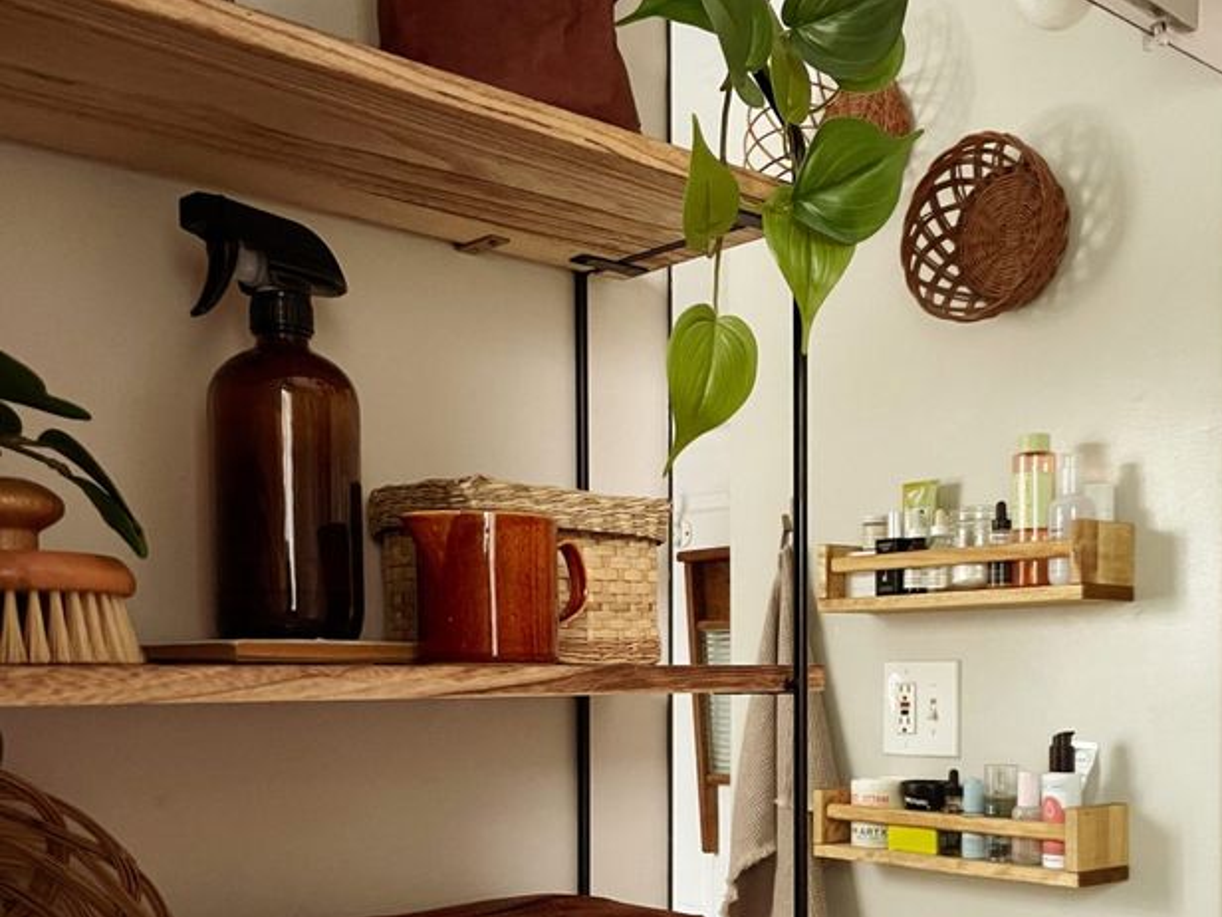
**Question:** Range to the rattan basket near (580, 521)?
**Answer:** 116.0 cm.

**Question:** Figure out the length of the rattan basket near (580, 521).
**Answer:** 15.6 cm.

